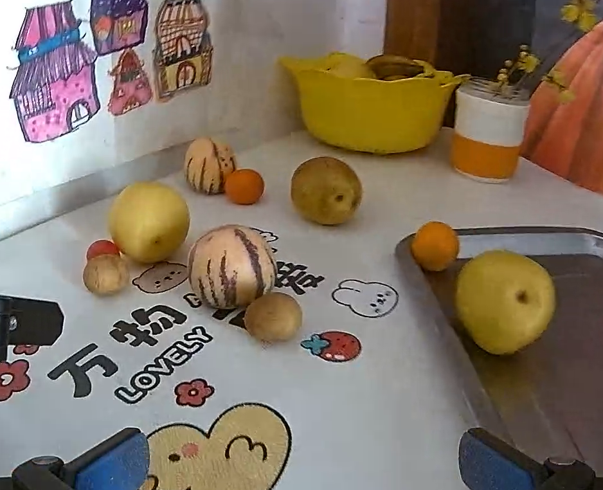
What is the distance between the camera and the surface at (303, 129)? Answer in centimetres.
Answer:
About 63.9 centimetres.
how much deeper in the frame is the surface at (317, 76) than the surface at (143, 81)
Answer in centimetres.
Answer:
About 9.3 centimetres.
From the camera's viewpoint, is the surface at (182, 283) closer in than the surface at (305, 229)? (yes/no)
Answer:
Yes.
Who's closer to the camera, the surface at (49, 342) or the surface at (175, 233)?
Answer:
The surface at (49, 342).
